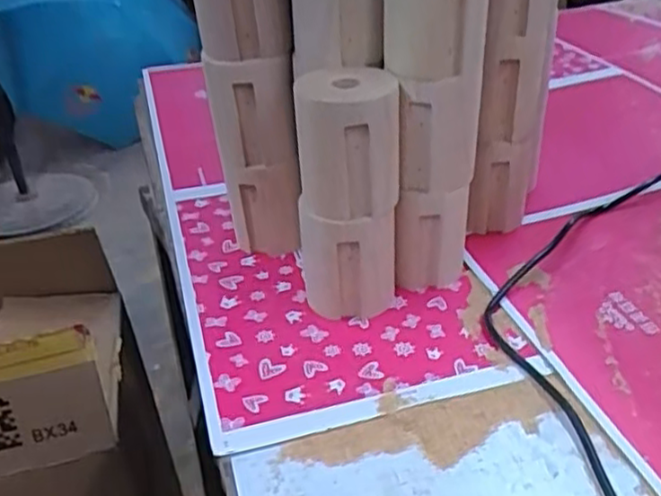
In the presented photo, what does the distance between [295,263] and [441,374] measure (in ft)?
0.676

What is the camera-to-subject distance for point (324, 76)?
1.851ft

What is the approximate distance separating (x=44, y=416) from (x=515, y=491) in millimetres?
414

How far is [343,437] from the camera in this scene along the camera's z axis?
1.648ft

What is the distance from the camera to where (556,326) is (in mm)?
585

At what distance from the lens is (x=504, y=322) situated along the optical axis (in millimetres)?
593

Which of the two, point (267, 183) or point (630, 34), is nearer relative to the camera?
point (267, 183)

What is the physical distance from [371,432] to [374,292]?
6.20 inches

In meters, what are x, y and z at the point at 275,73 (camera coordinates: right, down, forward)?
(-0.049, -0.156, 0.634)

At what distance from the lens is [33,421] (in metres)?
0.635

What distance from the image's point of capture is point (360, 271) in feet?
1.978

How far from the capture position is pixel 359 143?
1.758ft

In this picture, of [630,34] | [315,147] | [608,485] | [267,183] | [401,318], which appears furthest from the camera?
[630,34]

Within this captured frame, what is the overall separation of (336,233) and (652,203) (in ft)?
1.259

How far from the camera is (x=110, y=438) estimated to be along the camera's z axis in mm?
660

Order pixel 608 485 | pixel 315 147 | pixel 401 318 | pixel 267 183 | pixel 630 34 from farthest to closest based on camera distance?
1. pixel 630 34
2. pixel 267 183
3. pixel 401 318
4. pixel 315 147
5. pixel 608 485

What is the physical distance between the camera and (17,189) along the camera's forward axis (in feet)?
7.691

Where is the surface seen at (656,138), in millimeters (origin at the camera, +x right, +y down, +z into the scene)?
(432, -145, 919)

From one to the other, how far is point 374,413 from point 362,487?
0.067 m

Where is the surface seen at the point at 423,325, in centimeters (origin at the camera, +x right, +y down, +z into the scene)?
(8.0, 6.7, 60.3)

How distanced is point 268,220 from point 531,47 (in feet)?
0.988

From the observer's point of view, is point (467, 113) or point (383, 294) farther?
point (383, 294)

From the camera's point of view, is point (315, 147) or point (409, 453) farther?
point (315, 147)
